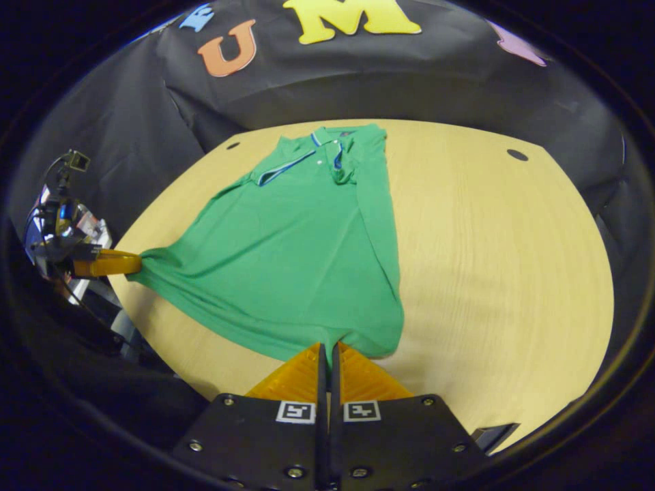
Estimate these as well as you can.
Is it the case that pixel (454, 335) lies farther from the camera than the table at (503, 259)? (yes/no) no
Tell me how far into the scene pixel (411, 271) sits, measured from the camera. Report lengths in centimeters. 20.3cm
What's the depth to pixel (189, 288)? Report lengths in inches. 9.0in
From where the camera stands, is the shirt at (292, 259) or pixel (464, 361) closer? pixel (464, 361)
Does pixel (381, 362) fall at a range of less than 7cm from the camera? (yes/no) no
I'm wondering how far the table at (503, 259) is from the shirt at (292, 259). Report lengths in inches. 9.5in
